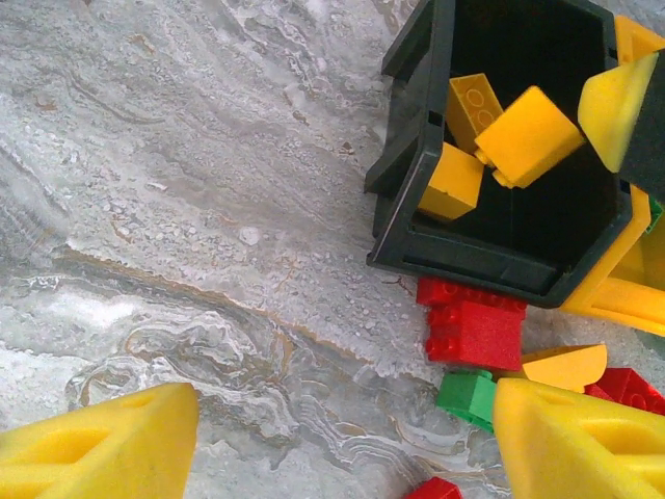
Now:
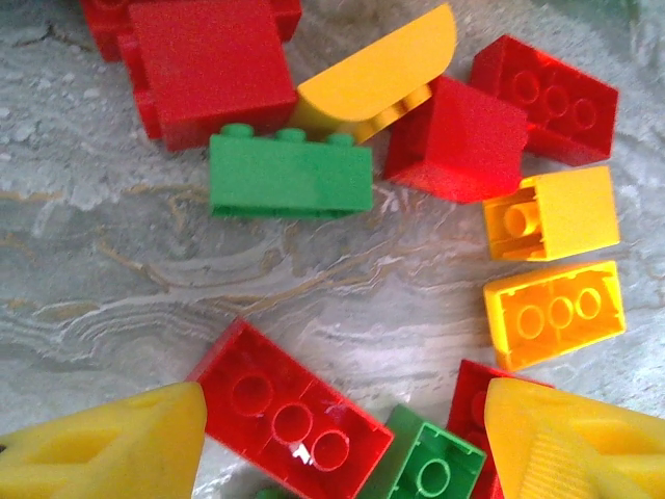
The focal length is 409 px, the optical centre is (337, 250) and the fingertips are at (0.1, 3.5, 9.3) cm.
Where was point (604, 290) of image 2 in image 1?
out of view
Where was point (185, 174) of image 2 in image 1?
[432, 376]
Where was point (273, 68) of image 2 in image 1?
[514, 350]
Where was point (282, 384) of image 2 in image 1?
out of view
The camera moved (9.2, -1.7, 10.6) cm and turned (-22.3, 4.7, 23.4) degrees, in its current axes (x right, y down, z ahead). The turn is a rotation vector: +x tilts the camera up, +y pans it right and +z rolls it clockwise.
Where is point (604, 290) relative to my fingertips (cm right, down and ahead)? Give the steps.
Same point in image 1: out of view, so can't triangulate
Depth by eye ≈ 17.3 cm
Right of the camera = (x - centre x) × depth / focal length = (604 - 337) × 17.3 / 409 = 11.3 cm
Down from the camera = (y - centre y) × depth / focal length = (290 - 250) × 17.3 / 409 = 1.7 cm
From the fingertips = (right, down, depth) - fingertips = (11.3, 1.7, 17.3) - (0.1, 3.5, 9.3) = (11.2, -1.8, 8.0) cm
Is that point where the fingertips would close? no
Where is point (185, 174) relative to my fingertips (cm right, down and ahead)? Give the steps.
Same point in image 1: (432, 376)
Lens distortion: small
Corrected for the turn = (432, 376) rotated by (22.3, -4.7, -23.4) degrees = (405, 177)
Shift in x = 405 - 185 = 220 px
Pixels from centre = 405 - 337 = 68 px
Depth = (focal length × move right - pixels from centre × move ahead) / shift = (409 × 9.2 - 68 × 10.6) / 220 = (3762.8 - 720.8) / 220 = 3042 / 220 = 13.8 cm
Right of the camera = (x - centre x) × depth / focal length = (185 - 337) × 13.8 / 409 = -5.1 cm
Down from the camera = (y - centre y) × depth / focal length = (174 - 250) × 13.8 / 409 = -2.6 cm
From the fingertips = (right, down, depth) - fingertips = (-5.1, -2.6, 13.8) - (0.1, 3.5, 9.3) = (-5.2, -6.1, 4.5) cm
Is that point where the fingertips would close? no
